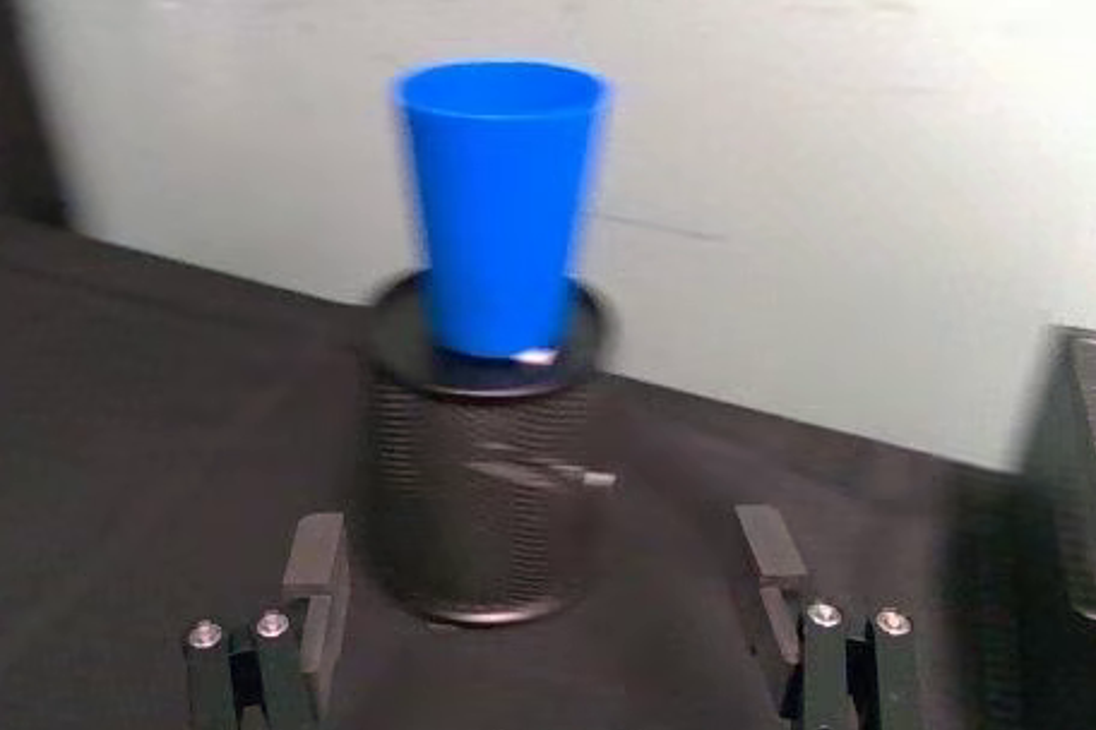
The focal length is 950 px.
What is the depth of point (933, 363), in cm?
66.2
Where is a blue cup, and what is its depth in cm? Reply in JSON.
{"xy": [501, 133], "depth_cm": 25.6}
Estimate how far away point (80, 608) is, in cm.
32.6
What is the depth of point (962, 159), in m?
0.599
